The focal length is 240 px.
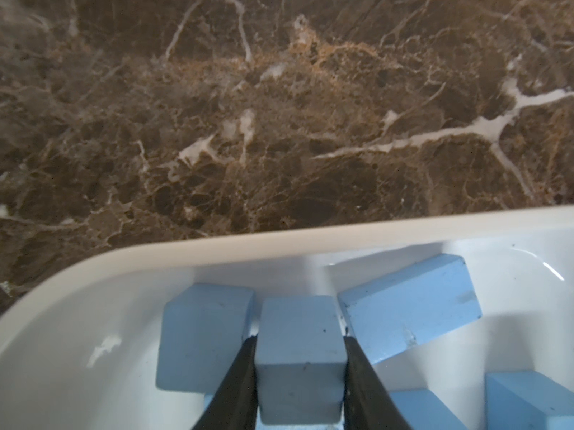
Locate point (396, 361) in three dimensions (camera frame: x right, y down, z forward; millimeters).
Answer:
(56, 70, 119)

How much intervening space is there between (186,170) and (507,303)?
18.0 cm

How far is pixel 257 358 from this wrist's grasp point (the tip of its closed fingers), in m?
0.024

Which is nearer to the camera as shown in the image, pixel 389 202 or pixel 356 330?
pixel 356 330

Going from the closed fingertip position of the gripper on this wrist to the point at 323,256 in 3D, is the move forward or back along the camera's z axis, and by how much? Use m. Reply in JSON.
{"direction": "forward", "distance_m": 0.023}

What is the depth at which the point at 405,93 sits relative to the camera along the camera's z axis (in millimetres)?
129

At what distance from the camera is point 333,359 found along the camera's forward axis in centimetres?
7.6

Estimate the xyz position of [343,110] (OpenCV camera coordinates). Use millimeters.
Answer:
(31, -53, 128)

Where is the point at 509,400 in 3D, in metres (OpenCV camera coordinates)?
(0.103, 0.080, 0.105)

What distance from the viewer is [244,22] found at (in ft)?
0.424

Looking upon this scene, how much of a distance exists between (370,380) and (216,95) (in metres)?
0.133

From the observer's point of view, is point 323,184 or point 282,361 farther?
point 323,184

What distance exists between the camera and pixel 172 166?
0.125 metres

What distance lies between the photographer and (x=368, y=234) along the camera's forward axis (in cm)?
5.9

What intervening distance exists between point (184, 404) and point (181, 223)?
0.081m

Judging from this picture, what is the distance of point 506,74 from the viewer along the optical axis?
131mm

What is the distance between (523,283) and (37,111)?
0.262 m

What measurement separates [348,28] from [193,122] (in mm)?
96

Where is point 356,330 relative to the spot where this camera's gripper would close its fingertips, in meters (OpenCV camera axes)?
(0.025, -0.002, 0.010)

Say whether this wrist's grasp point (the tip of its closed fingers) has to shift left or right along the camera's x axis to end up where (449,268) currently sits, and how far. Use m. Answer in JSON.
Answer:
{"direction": "right", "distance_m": 0.070}

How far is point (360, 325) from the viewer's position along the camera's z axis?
0.347 feet

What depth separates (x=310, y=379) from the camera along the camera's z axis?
0.077m

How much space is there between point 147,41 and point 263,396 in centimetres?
16.0

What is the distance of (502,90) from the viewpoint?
0.427ft
